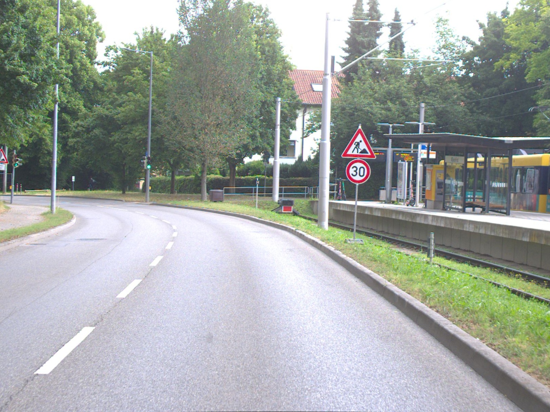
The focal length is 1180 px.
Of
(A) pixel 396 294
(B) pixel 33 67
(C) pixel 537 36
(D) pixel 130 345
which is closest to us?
(D) pixel 130 345

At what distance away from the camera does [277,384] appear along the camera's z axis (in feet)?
29.0

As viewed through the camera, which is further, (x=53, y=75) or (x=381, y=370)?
(x=53, y=75)

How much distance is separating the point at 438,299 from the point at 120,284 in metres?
5.57

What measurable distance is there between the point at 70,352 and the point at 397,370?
9.61 feet

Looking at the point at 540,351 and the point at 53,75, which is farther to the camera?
the point at 53,75

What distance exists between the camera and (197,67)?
69.8 m

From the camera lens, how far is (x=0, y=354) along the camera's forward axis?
10.3 metres

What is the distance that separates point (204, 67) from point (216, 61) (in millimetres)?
1772

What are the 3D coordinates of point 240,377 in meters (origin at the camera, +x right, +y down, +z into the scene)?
(-0.27, 1.32, 9.11)

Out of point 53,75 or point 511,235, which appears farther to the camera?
point 53,75

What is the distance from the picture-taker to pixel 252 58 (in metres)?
70.1

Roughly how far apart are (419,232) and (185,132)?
91.4 ft

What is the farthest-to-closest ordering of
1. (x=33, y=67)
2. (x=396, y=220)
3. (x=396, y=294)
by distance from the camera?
(x=396, y=220) → (x=33, y=67) → (x=396, y=294)

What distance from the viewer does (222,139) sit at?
72.9m

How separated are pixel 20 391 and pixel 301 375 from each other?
2.21 m

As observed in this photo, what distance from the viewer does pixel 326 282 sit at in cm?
1788

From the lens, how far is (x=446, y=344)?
1103 cm

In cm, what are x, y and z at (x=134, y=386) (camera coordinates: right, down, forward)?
(-103, 132, 869)

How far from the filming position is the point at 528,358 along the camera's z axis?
913cm

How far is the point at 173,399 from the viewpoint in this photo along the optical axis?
8293 mm

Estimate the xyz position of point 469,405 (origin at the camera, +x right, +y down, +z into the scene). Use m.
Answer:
(1.33, 1.36, 8.07)

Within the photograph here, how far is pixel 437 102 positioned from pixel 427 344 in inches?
2740
